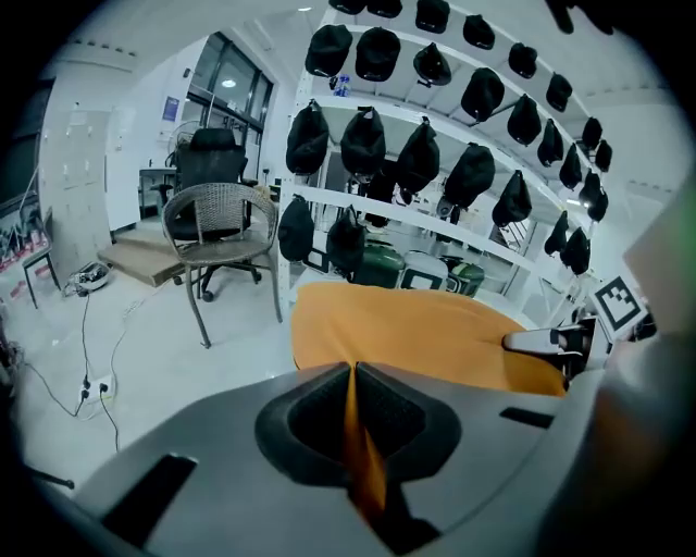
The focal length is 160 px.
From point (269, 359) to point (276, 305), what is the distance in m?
0.279

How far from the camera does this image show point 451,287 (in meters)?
1.041

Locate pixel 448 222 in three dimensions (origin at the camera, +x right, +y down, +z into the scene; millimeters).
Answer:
(405, -242, 601)

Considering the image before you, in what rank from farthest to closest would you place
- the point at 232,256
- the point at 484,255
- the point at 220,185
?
the point at 484,255
the point at 220,185
the point at 232,256

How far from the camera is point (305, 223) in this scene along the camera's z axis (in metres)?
0.559

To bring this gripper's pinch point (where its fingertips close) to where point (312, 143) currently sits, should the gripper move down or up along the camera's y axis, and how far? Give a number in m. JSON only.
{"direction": "up", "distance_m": 0.509}

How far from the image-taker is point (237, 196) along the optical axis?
2.487 feet

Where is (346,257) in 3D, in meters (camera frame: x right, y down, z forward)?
(-0.015, -0.090, 0.620)

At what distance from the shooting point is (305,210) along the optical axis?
55.7 centimetres

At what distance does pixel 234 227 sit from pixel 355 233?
0.720 meters

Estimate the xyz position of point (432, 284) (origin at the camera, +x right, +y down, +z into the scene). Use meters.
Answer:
(0.498, 0.021, 0.942)

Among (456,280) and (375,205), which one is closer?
(375,205)

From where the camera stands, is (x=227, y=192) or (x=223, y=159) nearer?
(x=227, y=192)

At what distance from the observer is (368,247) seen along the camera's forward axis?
2.937 ft

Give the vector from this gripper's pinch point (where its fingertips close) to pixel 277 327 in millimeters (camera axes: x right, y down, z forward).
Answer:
(-382, 189, 684)

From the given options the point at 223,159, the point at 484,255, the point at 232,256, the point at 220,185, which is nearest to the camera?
the point at 232,256

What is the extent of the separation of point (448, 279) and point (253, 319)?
1.253 m

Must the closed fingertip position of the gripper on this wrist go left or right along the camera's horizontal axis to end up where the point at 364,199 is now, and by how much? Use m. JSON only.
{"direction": "right", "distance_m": 0.046}

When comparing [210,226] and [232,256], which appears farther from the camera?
[210,226]

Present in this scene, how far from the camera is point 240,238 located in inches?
32.54

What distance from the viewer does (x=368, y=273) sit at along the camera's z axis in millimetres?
907

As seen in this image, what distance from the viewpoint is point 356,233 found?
58.5 centimetres

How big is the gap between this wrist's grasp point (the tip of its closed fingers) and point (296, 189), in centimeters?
64.8

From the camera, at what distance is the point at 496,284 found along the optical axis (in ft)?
4.453

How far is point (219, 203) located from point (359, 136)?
2.612ft

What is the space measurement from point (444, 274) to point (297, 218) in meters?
0.849

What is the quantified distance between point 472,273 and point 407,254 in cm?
49.2
